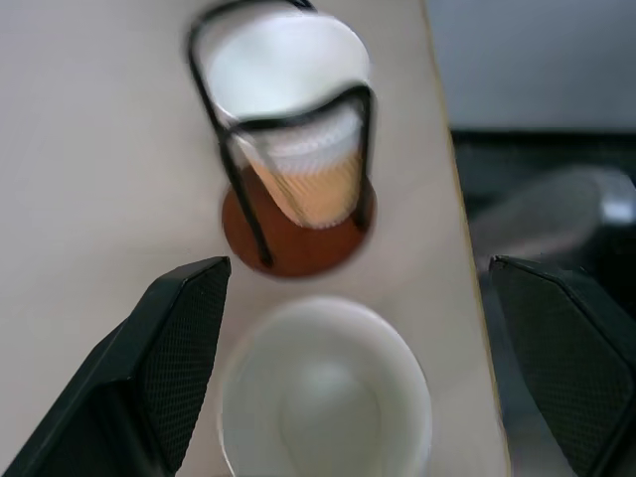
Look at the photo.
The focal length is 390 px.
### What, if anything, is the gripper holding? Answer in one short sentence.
The gripper isn't holding anything; its fingers are open.

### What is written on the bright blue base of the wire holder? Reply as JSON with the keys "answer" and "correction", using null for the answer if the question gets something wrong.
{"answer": null, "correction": "The base of the wire holder is reddish brown, not bright blue, and no writing can be seen on it."}

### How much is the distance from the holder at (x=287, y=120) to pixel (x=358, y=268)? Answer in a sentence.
I get 12.4 centimetres.

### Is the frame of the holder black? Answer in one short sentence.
Yes, the holder's frame is black.

